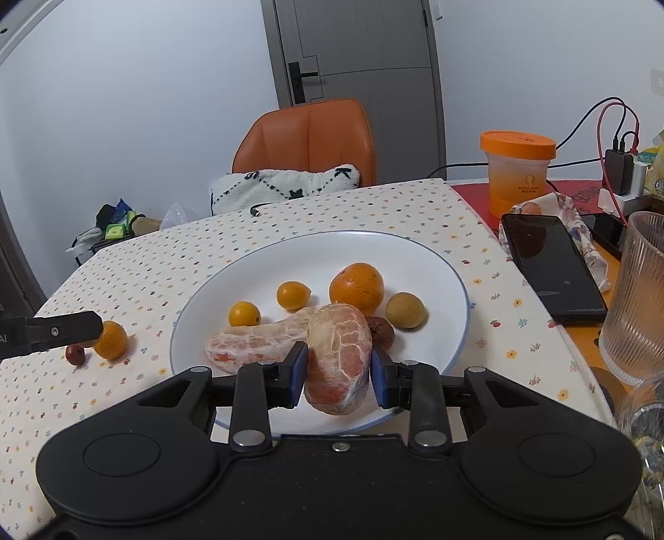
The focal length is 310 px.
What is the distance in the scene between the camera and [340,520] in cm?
3.7

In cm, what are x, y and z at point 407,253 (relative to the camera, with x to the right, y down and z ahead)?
(5.4, -1.8, 25.0)

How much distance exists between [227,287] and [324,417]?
16.0 centimetres

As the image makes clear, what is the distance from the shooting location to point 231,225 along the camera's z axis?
18.60 inches

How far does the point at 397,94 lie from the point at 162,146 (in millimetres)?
1378

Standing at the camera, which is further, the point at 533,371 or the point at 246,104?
the point at 246,104

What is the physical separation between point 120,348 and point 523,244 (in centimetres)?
40.3

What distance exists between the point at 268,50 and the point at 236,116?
1.348ft

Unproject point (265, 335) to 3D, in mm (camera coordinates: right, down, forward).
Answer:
(-52, 42, 206)

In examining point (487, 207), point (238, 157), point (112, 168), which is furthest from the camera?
point (112, 168)

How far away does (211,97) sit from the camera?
1400mm

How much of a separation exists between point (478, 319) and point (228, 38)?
5.887 feet

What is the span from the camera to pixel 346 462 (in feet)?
0.167

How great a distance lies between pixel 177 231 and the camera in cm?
50.3

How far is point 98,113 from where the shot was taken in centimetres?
130.1

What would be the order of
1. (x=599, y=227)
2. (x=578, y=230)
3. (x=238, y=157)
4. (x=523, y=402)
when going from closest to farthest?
(x=523, y=402)
(x=578, y=230)
(x=599, y=227)
(x=238, y=157)

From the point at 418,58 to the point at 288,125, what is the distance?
1.020m

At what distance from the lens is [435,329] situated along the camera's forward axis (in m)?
0.192

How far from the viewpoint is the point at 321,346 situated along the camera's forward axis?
0.423 feet

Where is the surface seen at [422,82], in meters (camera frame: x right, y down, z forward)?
(0.444, -1.056, 1.424)

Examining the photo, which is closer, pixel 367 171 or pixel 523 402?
pixel 523 402

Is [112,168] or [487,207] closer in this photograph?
[487,207]

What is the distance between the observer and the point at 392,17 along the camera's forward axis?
1218mm
